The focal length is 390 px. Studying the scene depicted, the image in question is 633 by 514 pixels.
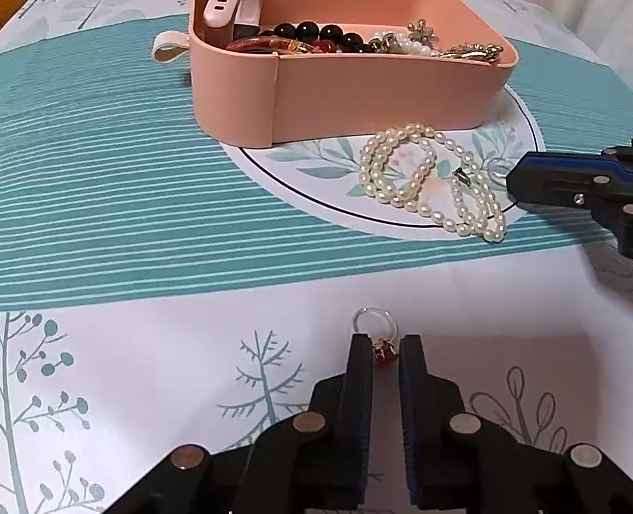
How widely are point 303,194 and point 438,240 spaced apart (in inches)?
2.39

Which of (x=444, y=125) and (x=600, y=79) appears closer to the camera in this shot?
(x=444, y=125)

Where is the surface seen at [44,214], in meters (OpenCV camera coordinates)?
(-0.126, -0.018, 0.146)

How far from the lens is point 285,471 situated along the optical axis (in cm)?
6.5

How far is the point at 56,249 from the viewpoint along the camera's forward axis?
138mm

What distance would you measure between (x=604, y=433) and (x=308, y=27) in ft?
0.899

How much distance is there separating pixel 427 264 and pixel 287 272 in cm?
5.6

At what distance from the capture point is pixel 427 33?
0.241 metres

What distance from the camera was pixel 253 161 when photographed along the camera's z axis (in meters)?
0.173

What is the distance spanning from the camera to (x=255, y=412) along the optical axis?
11.8cm

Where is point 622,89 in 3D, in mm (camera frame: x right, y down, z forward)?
(329, -188, 303)

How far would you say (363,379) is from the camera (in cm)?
9.4

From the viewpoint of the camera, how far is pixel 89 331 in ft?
0.407

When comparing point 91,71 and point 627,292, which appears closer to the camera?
point 627,292

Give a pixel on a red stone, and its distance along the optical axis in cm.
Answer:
(386, 355), 13.1 cm

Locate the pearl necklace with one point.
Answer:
[419, 175]

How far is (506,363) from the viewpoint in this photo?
5.26 inches

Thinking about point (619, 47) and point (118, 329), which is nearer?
point (118, 329)

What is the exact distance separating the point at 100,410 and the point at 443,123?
0.678 ft
